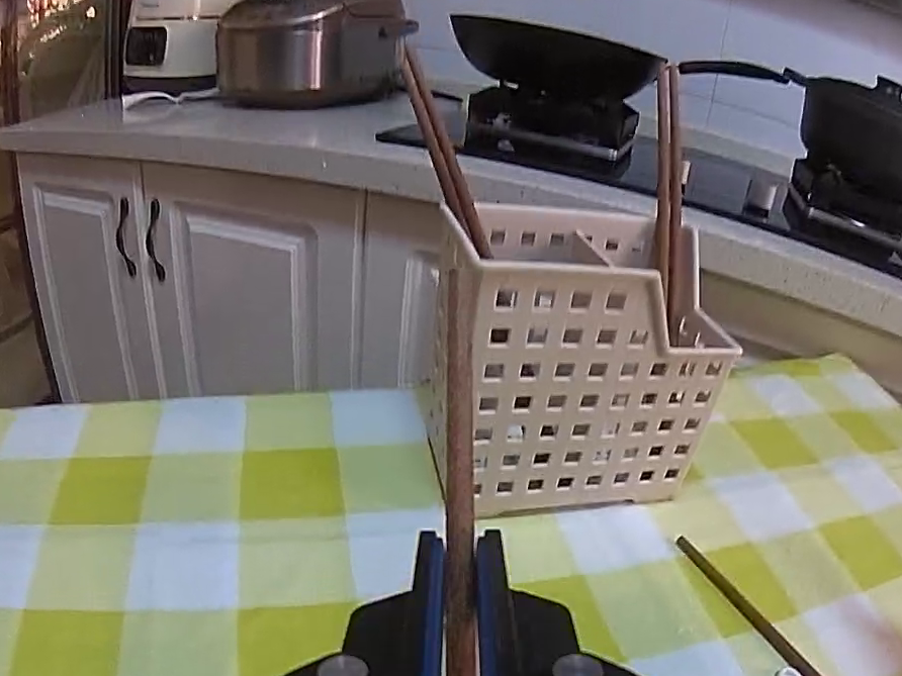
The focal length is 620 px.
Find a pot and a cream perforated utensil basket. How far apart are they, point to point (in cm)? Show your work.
Pot: pixel (881, 141), depth ~ 59.4 cm
Cream perforated utensil basket: pixel (590, 402), depth ~ 30.0 cm
Offset in the image plane ~ 55.8 cm
Depth offset = 59.4 - 30.0 = 29.4 cm
Distance = sqrt(offset in the image plane**2 + depth offset**2) = sqrt(55.8**2 + 29.4**2) = 63.1 cm
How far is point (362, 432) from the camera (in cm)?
38.2
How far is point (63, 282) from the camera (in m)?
0.978
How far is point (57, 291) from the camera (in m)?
0.999
